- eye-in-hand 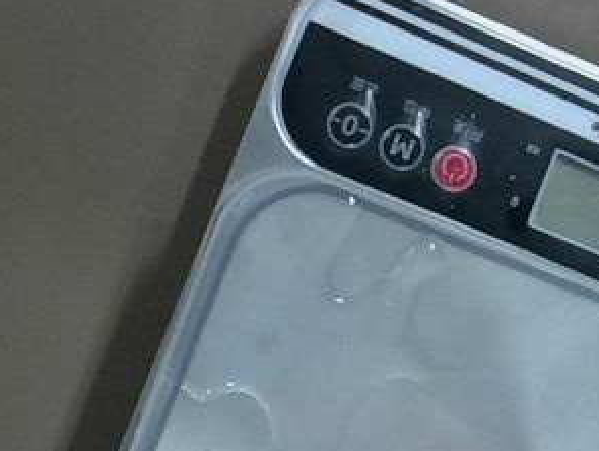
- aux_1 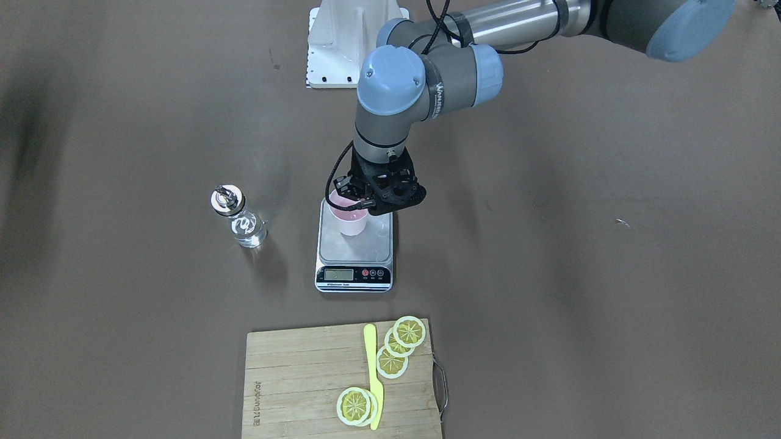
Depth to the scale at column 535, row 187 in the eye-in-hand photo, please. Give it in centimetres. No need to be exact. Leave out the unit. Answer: 24
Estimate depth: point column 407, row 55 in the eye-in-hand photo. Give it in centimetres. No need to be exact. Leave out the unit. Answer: 24
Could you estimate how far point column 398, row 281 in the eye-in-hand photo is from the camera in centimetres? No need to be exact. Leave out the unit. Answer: 22
